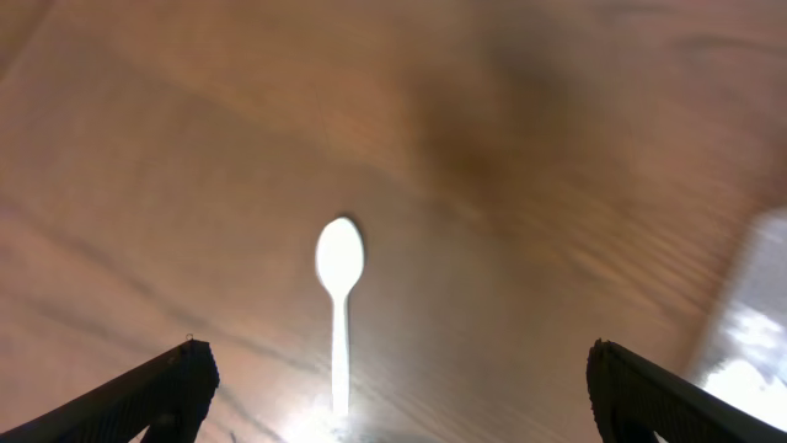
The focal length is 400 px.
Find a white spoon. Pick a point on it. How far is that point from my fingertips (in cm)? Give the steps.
Where the fingertips would meet: at (392, 363), depth ≈ 9.5 cm
White spoon: at (340, 244), depth ≈ 35.5 cm
Ahead = object depth - fingertip depth = 35.5 - 9.5 = 26.0 cm
Right of the fingertips ≈ -4.9 cm
Down from the fingertips ≈ -1.4 cm
Distance = √(ahead² + right² + down²) = √(26.0² + (-4.9)² + (-1.4)²) = 26.5 cm
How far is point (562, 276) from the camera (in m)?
0.36
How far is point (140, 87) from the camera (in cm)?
39.7
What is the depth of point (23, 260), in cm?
37.2
